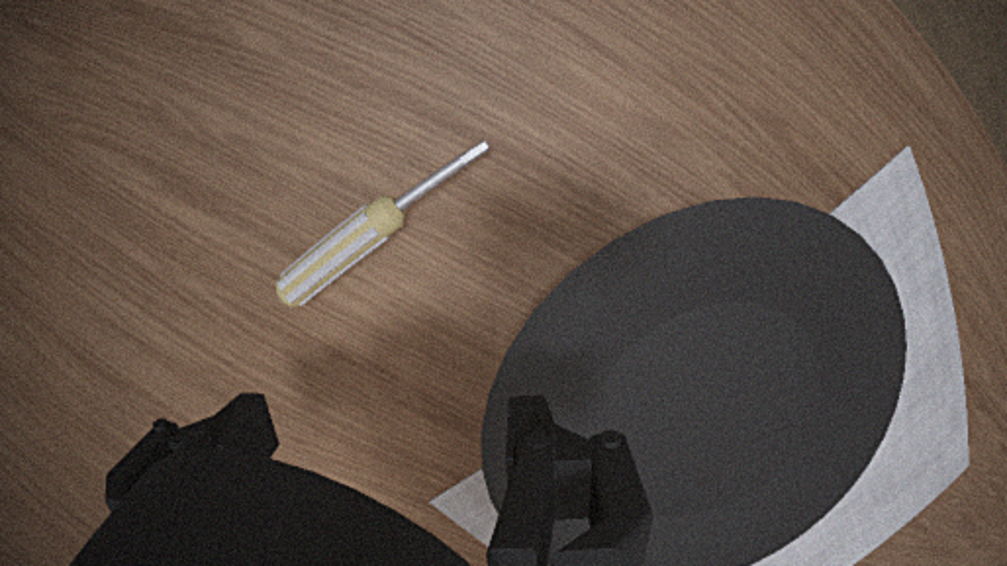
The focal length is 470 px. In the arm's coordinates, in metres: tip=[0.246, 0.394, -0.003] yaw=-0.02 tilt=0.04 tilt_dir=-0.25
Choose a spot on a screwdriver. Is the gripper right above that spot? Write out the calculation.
Screwdriver: at (361, 235)
Spot straight below the gripper: (421, 325)
Offset right in the picture: about -0.016 m
Offset up in the picture: about 0.040 m
Picture right, in the arm's axes = (cos(yaw), sin(yaw)) = (cos(-0.02), sin(-0.02)) = (1.000, -0.020)
Picture up, in the arm's axes = (-sin(yaw), cos(yaw)) = (0.020, 1.000)
Move = offset right * picture right + offset up * picture up = -0.016 * (1.000, -0.020) + 0.040 * (0.020, 1.000) = (-0.015, 0.040) m
New position = tip + move = (0.246, 0.394) + (-0.015, 0.040) = (0.231, 0.434) m
Length of the move = sqrt((-0.015)^2 + 0.040^2) = 0.043 m
Lined up (within 0.02 m)? 0.043 >= 0.02, so no
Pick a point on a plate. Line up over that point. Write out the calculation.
Plate: at (718, 377)
Spot straight below the gripper: (421, 325)
Offset right in the picture: about 0.125 m
Offset up in the picture: about -0.028 m
Picture right, in the arm's axes = (cos(yaw), sin(yaw)) = (cos(-0.02), sin(-0.02)) = (1.000, -0.020)
Picture up, in the arm's axes = (-sin(yaw), cos(yaw)) = (0.020, 1.000)
Move = offset right * picture right + offset up * picture up = 0.125 * (1.000, -0.020) + (-0.028) * (0.020, 1.000) = (0.124, -0.030) m
New position = tip + move = (0.246, 0.394) + (0.124, -0.030) = (0.370, 0.364) m
Length of the move = sqrt(0.124^2 + (-0.030)^2) = 0.128 m
Lined up before moving (within 0.02 m)? 0.128 >= 0.02, so no
